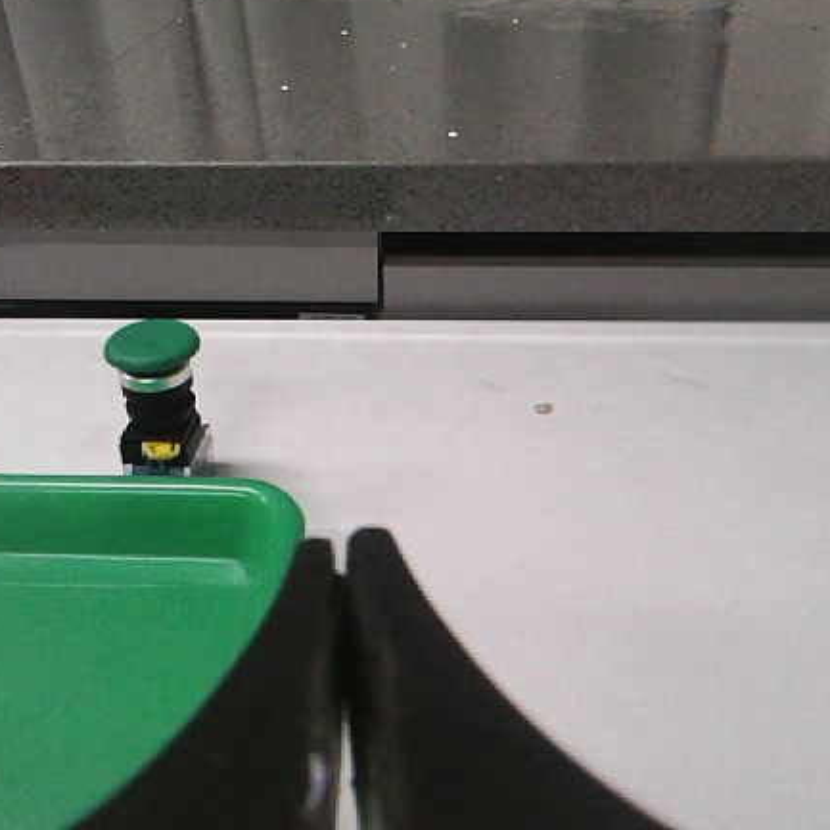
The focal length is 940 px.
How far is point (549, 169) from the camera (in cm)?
49.0
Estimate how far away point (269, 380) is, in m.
0.500
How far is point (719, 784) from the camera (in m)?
0.284
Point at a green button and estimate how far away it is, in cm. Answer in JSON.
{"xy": [156, 345], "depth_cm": 37.7}
